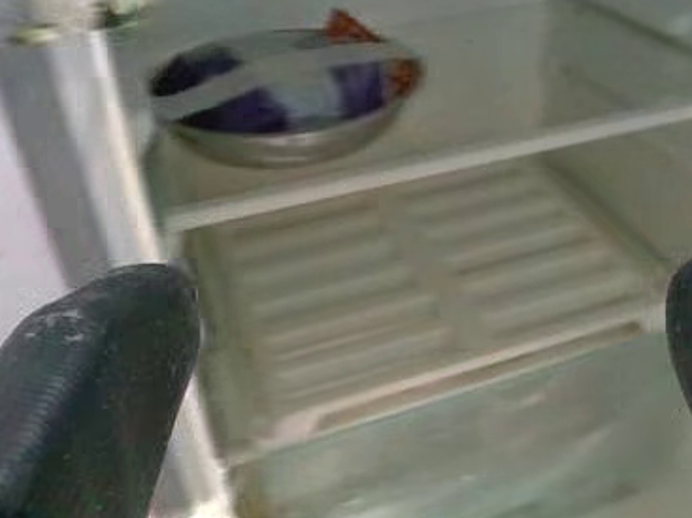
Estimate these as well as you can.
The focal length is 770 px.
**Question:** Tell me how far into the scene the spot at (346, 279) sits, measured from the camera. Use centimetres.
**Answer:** 57.0 centimetres

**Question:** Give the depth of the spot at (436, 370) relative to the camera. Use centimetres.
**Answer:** 49.8 centimetres

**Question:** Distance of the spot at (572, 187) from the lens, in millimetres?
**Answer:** 658 millimetres

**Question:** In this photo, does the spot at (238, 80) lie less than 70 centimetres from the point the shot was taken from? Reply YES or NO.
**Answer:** YES

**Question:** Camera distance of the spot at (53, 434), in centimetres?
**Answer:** 6.3 centimetres

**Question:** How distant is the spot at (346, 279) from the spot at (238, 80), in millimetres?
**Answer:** 182 millimetres

